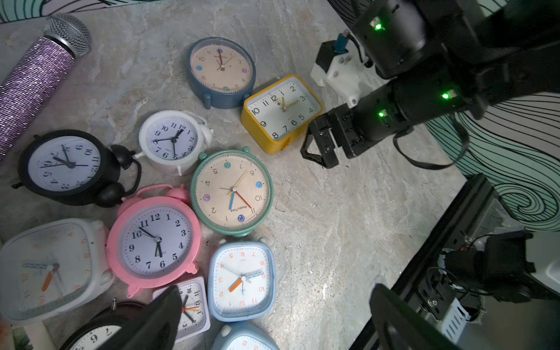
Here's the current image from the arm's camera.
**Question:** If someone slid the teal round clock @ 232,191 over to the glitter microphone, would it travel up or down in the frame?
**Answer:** up

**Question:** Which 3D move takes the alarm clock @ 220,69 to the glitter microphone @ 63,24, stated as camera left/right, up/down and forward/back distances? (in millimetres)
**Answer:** left: 211, then up: 23, then back: 76

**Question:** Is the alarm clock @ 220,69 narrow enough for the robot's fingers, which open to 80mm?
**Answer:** no

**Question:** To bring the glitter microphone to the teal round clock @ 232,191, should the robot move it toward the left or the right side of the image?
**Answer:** right

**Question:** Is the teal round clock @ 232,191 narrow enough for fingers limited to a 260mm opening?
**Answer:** yes

